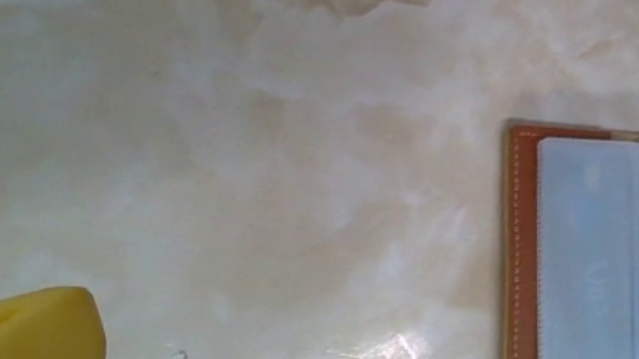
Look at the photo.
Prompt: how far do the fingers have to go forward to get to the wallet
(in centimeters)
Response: 14.4

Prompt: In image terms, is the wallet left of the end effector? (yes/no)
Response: No

